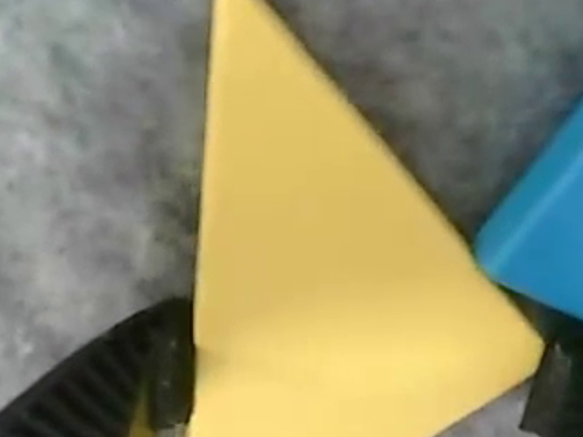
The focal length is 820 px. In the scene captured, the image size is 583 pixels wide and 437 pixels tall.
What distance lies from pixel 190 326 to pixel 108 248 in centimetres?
1.5

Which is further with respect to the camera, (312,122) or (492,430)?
(492,430)

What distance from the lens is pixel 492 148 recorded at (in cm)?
10.2

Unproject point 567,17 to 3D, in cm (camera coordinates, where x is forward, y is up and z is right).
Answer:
(9.4, 2.3, 3.2)

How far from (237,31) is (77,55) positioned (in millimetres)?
21

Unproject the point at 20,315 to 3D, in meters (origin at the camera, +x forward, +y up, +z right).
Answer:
(0.115, -0.014, -0.038)

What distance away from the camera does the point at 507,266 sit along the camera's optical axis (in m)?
0.102

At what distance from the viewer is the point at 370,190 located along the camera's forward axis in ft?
0.327

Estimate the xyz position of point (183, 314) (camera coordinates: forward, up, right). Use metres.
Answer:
(0.111, -0.013, -0.015)

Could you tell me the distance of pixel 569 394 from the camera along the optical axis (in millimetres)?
102

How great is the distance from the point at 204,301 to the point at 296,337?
13 mm

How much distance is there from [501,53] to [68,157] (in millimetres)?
55

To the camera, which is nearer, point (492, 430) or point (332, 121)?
point (332, 121)

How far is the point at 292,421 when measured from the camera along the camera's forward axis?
11.7cm

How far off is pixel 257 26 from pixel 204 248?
0.029 metres

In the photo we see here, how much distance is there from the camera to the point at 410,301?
0.107 m

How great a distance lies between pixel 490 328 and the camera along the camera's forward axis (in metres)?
0.110

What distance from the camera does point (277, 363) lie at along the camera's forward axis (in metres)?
0.112

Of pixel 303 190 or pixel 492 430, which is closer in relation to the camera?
pixel 303 190

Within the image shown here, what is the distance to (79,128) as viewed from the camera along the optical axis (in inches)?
3.99
